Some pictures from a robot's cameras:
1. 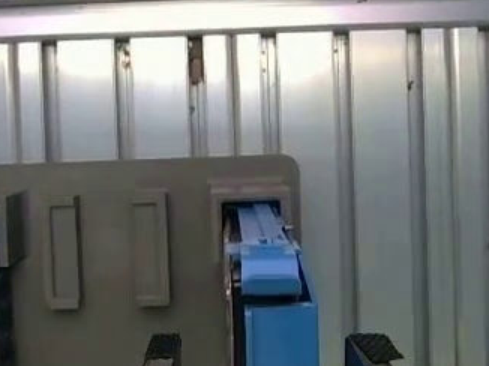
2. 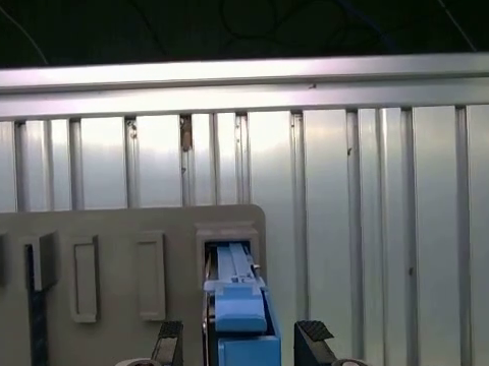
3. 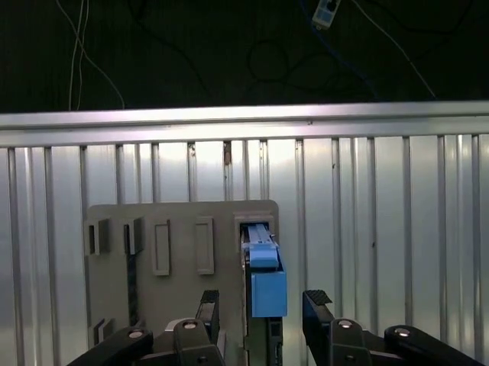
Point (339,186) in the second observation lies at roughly 29.8cm from the camera.
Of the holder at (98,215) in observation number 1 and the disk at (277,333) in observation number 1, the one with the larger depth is the holder.
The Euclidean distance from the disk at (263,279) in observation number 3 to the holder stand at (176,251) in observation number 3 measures 17.3cm.
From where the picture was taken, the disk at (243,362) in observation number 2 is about 13.2cm away.
